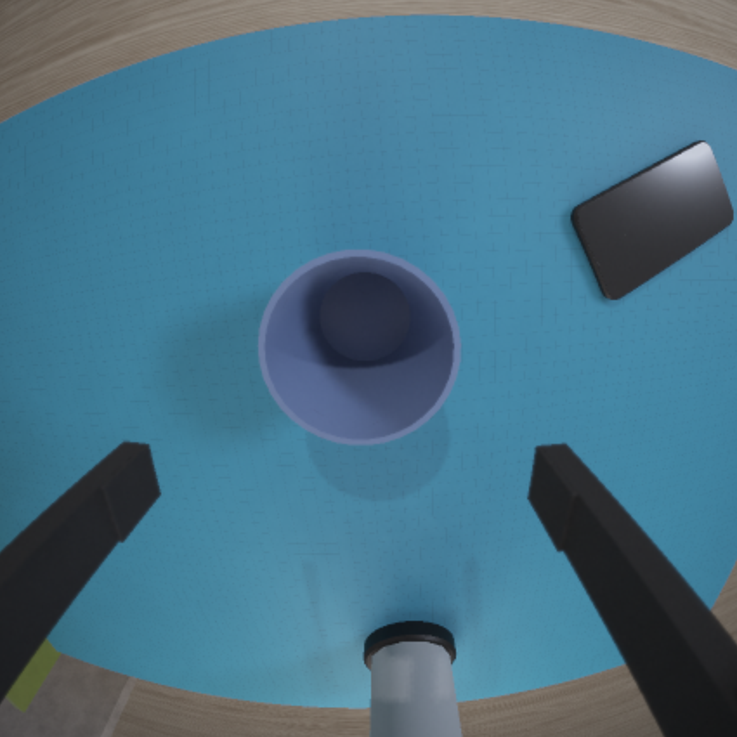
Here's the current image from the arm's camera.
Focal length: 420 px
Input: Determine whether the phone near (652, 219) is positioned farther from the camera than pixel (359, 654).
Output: no
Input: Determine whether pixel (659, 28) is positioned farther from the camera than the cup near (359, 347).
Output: yes
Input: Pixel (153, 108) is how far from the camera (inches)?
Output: 8.5 inches from the camera.
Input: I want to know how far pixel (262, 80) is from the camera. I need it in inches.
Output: Pixel (262, 80) sits about 8.3 inches away.
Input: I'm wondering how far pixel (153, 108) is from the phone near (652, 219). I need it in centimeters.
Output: Around 34.4 centimeters.
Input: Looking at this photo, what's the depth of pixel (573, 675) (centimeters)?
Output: 39.0 centimeters or so.
